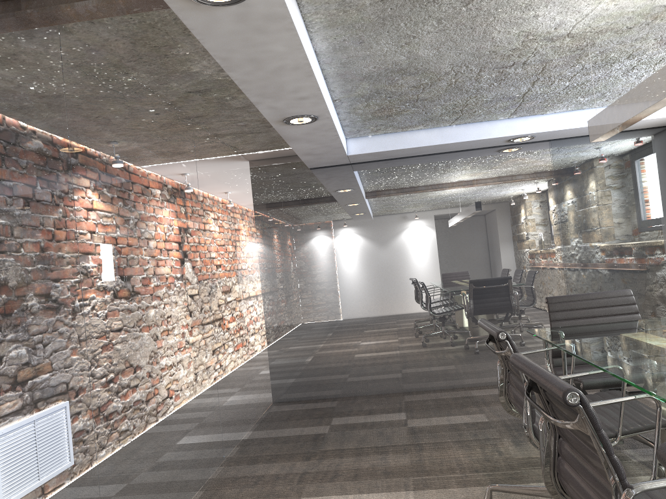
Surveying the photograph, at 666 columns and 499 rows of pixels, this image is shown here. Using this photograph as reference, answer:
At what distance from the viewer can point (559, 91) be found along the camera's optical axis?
388 cm

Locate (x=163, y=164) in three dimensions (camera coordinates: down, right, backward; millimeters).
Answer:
(-455, -909, -3095)

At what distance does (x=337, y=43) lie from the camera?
2.66 meters

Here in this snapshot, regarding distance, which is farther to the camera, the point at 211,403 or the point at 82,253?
the point at 211,403

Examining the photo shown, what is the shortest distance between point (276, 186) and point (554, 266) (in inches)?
97.4

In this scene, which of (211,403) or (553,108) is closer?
(211,403)

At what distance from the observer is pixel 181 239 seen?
10.7 feet

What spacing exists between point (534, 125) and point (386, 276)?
171cm

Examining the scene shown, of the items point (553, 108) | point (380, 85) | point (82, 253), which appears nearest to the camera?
point (82, 253)

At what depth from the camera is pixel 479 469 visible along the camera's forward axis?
3.01m

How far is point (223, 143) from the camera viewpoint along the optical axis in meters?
4.34

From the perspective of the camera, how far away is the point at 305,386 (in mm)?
5038

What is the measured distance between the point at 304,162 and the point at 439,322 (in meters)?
1.77

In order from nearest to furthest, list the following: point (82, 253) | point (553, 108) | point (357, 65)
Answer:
point (82, 253) → point (357, 65) → point (553, 108)

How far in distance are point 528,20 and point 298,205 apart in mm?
2815

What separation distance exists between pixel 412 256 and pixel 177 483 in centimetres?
279

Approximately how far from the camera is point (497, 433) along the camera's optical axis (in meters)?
3.58

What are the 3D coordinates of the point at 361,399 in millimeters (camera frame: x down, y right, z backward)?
(1261, 237, -4832)

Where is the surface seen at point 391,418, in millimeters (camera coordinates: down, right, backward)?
(1221, 426, -4171)

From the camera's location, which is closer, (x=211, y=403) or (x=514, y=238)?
(x=211, y=403)

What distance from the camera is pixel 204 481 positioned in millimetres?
3208

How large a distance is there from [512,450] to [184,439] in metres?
1.80

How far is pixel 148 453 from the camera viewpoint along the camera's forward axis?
101 inches
